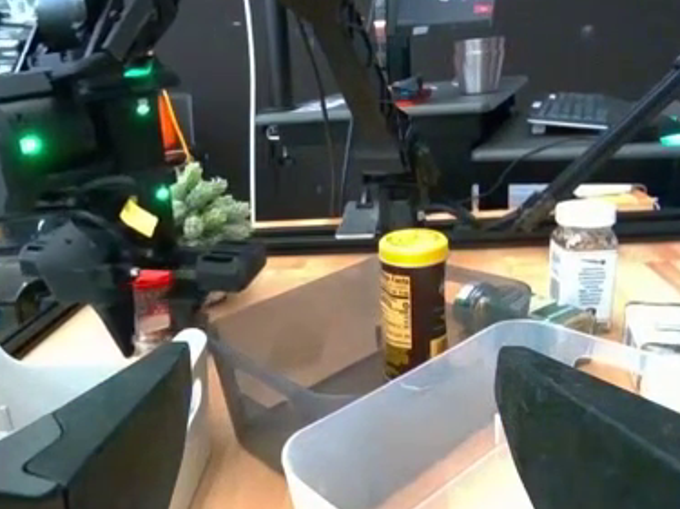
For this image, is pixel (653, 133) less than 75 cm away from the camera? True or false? False.
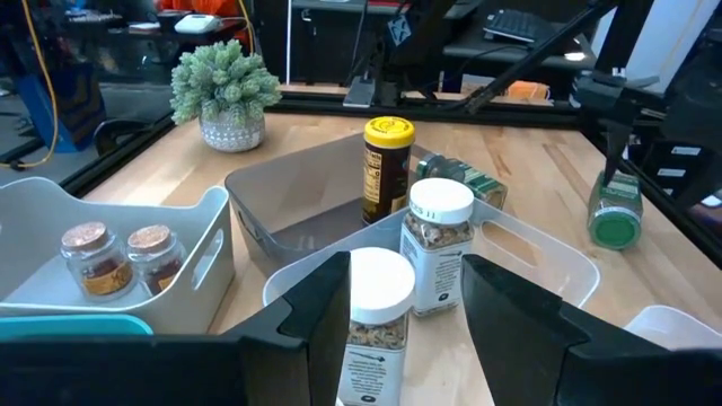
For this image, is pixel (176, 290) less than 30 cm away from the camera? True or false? True.
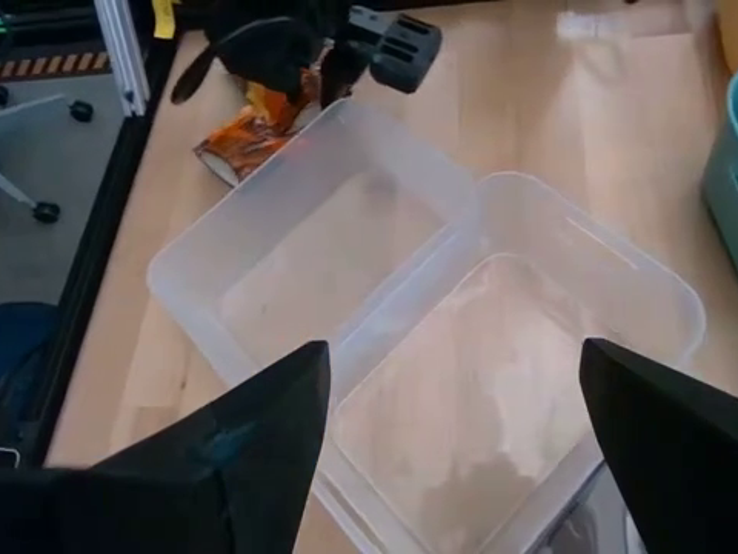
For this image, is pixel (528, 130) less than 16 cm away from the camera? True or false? False.
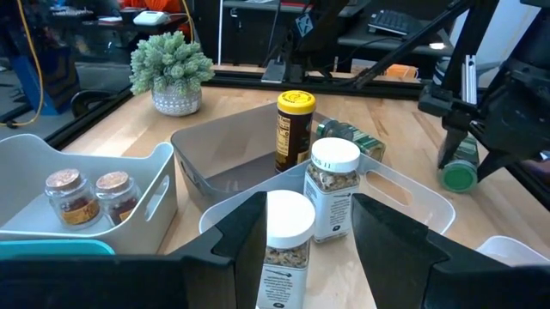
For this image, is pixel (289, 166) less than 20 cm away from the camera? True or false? False.
